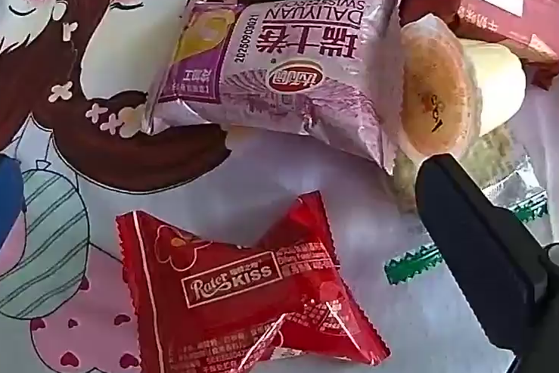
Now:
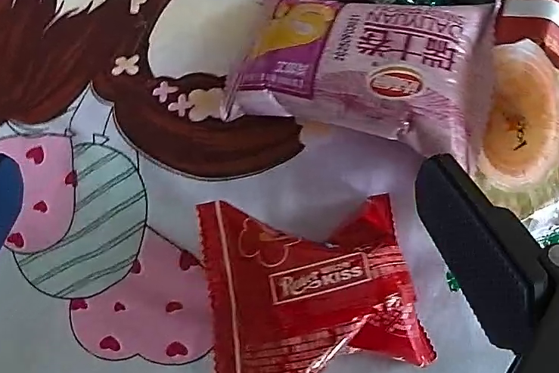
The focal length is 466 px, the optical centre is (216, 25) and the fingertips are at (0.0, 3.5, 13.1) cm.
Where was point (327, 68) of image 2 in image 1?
[229, 71]
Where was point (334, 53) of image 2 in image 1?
[235, 55]
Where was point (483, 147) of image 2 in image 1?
[404, 132]
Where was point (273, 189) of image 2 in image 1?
[201, 196]
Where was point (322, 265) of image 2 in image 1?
[231, 266]
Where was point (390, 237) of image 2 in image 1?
[320, 234]
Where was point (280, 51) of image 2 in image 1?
[188, 59]
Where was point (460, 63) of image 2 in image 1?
[362, 48]
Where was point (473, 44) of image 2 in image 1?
[378, 27]
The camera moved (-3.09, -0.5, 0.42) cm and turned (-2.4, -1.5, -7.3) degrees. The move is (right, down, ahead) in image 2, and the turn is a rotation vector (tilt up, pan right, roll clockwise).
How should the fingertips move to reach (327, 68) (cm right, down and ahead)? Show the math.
In image 1: (229, 71)
Lens distortion: small
Without the rotation = (229, 71) rotated by (2.4, 1.5, 7.3) degrees = (236, 53)
Disparity in x = 236 − 327 = -91 px
Pixels from centre = 236 − 216 = 20 px
Depth = (focal length × move right − pixels from centre × move ahead) / disparity = (466 × (-3.09) − 20 × 0.42) / (-91) = (-1439.94 − 8.4) / (-91) = -1448.34 / (-91) = 15.9 cm
Right of the camera = (x − centre x) × depth / focal length = (327 − 216) × 15.9 / 466 = 3.8 cm
Down from the camera = (y − centre y) × depth / focal length = (68 − 25) × 15.9 / 466 = 1.5 cm
From the fingertips = (right, down, depth) − fingertips = (3.8, 1.5, 15.9) − (0.0, 3.5, 13.1) = (3.8, -2.0, 2.8) cm
Would closing now pinch that exact spot? no
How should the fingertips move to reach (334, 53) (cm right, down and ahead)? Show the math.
In image 1: (235, 55)
Lens distortion: small
Without the rotation = (235, 55) rotated by (2.4, 1.5, 7.3) degrees = (244, 38)
Disparity in x = 244 − 334 = -90 px
Pixels from centre = 244 − 216 = 28 px
Depth = (focal length × move right − pixels from centre × move ahead) / disparity = (466 × (-3.09) − 28 × 0.42) / (-90) = (-1439.94 − 11.76) / (-90) = -1451.7 / (-90) = 16.1 cm
Right of the camera = (x − centre x) × depth / focal length = (334 − 216) × 16.1 / 466 = 4.1 cm
Down from the camera = (y − centre y) × depth / focal length = (53 − 25) × 16.1 / 466 = 1.0 cm
From the fingertips = (right, down, depth) − fingertips = (4.1, 1.0, 16.1) − (0.0, 3.5, 13.1) = (4.1, -2.5, 3.0) cm
Would closing now pinch that exact spot? no
